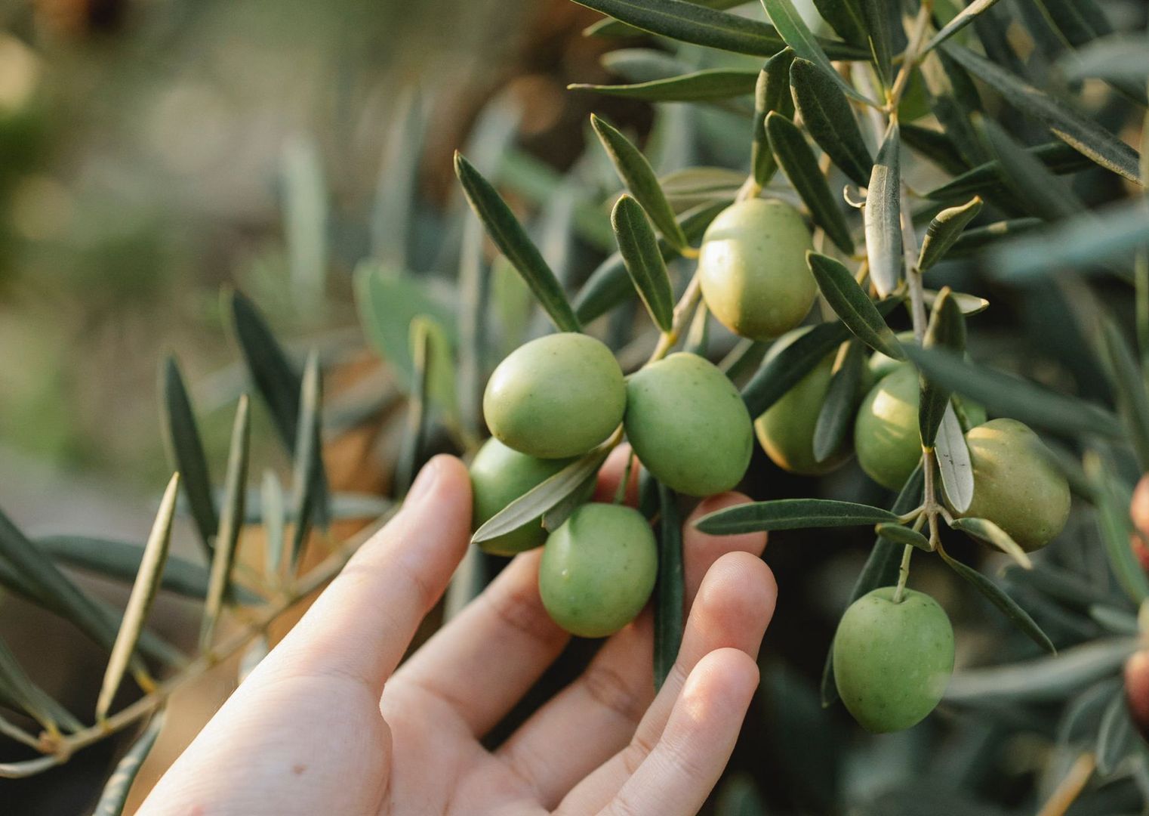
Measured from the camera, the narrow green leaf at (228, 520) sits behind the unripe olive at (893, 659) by 6.2 cm.
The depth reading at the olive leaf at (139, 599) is 26.4 cm.
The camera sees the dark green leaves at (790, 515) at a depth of 22.6 cm.
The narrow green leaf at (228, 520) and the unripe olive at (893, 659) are 14.6 cm apart.
